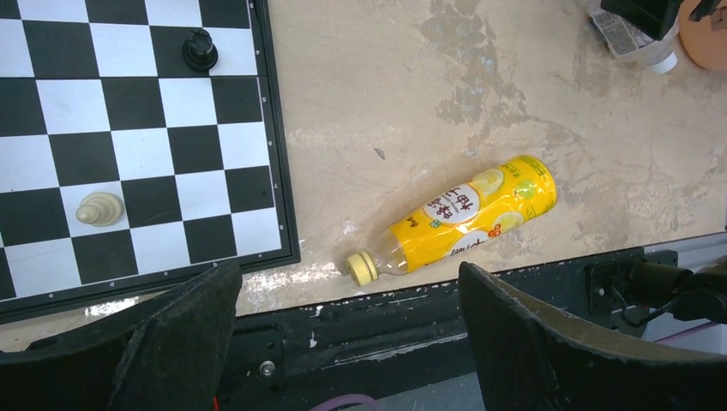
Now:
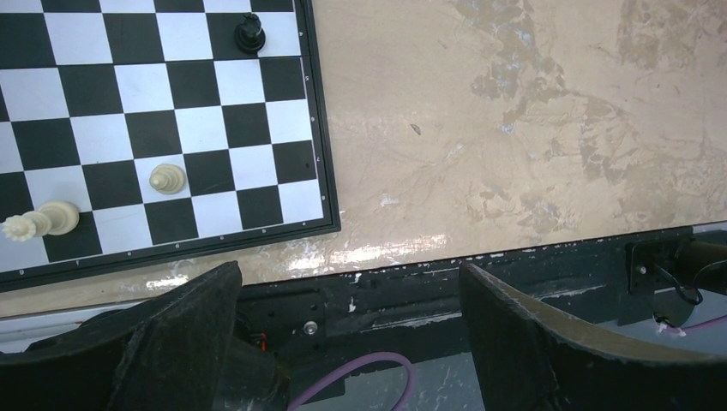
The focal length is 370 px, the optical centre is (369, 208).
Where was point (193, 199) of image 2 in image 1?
[132, 231]
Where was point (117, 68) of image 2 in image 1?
[40, 83]
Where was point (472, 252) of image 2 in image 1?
[438, 279]
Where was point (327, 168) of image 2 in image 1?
[286, 195]
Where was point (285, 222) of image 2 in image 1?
[239, 254]
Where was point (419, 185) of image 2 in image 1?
[383, 211]
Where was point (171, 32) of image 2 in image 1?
[107, 44]
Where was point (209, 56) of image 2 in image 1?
[153, 72]
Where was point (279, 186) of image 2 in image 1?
[233, 215]
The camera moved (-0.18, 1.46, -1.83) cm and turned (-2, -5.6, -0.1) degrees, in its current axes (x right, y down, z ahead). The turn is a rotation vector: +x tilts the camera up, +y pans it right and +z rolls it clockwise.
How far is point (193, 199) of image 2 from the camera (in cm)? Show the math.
Match in image 1: (132, 231)
Lens distortion: small
Without the rotation = (132, 231) rotated by (2, 5.6, 0.1) degrees = (180, 217)
Shift in y = 217 - 199 = 18 px
Pixels from centre = 217 - 208 = 9 px
Depth = (focal length · move down - pixels from centre · move ahead) / shift = (370 · 1.46 - 9 · (-1.83)) / 18 = (540.2 - (-16.47)) / 18 = 556.67 / 18 = 30.9 cm
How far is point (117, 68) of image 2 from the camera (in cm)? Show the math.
Match in image 1: (40, 83)
Lens distortion: small
Without the rotation = (40, 83) rotated by (2, 5.6, 0.1) degrees = (97, 78)
Shift in x = 97 - 117 = -20 px
Pixels from centre = 97 - 369 = -272 px
Depth = (focal length · move right - pixels from centre · move ahead) / shift = (370 · (-0.18) - (-272) · (-1.83)) / (-20) = (-66.6 - 497.76) / (-20) = -564.36 / (-20) = 28.2 cm
